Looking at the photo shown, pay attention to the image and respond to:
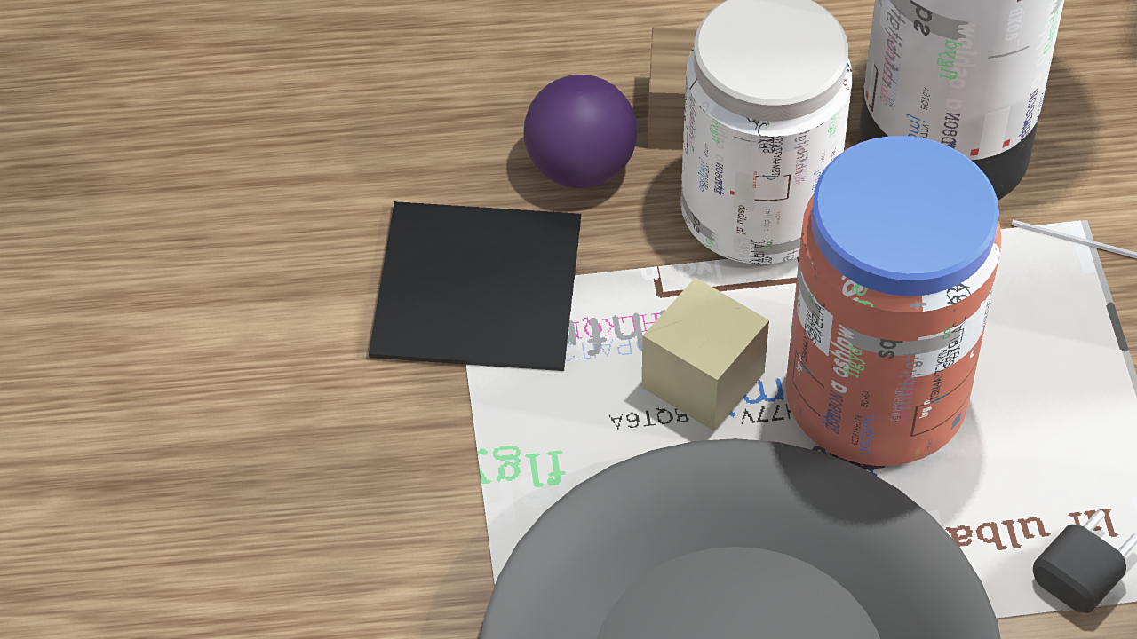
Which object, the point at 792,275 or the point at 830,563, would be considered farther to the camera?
the point at 792,275

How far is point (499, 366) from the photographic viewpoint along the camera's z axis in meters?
1.223

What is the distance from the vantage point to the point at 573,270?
4.112 ft

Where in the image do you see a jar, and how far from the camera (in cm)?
(761, 123), 117.3 cm

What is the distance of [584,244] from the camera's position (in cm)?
126.8

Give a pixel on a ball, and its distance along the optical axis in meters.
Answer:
(580, 130), 1.246 meters

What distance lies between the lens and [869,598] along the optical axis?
1.140 m

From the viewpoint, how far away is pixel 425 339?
4.034 ft

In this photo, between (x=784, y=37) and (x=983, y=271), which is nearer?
(x=983, y=271)

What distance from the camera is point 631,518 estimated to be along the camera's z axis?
1158 millimetres

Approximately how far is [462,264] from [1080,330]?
0.302m

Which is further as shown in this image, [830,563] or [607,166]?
[607,166]

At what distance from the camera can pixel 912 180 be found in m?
1.101

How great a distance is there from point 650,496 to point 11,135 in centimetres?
39.8

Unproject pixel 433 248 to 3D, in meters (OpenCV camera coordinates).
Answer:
(-0.066, -0.035, 1.262)

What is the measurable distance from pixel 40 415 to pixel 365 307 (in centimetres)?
16.4

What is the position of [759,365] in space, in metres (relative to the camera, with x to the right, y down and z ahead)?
(0.090, 0.022, 1.207)

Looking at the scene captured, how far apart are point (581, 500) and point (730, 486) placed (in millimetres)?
69

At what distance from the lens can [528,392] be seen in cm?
121.4
